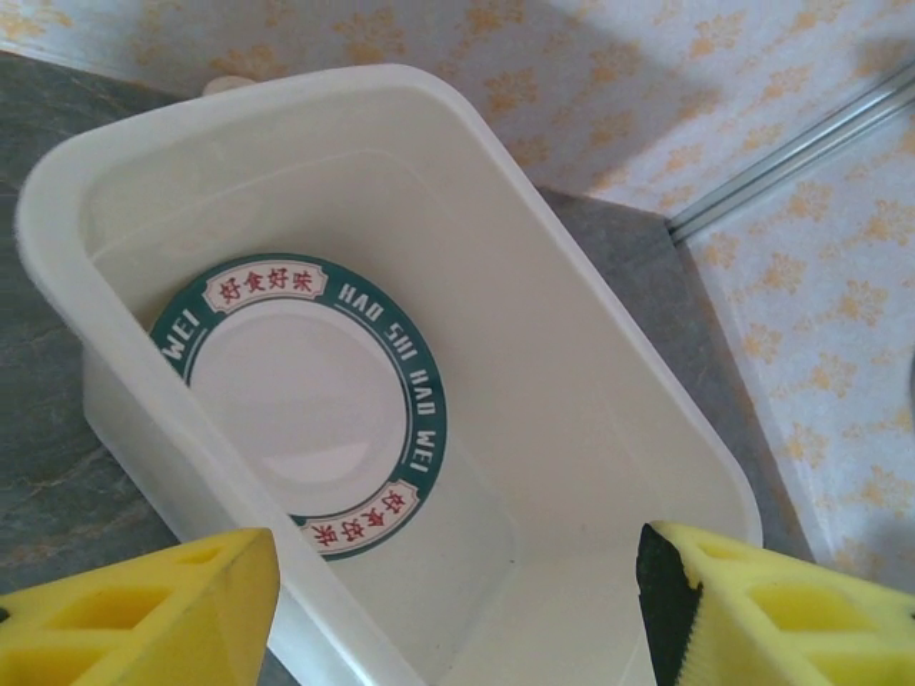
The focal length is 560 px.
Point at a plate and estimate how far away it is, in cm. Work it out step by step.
Location: (309, 368)
Opposite edges: (228, 262), (419, 508)
Span in the image = sqrt((419 - 228)**2 + (508 - 262)**2) = 311 px
Real span ~ 18.1 cm
Depth = focal length * real span / span in the image = 560 * 18.1 / 311 = 32.6 cm
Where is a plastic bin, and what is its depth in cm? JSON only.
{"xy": [363, 167], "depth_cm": 32.4}
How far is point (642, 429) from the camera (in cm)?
33.5
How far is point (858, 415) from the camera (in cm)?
66.5
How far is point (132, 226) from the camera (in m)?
0.21
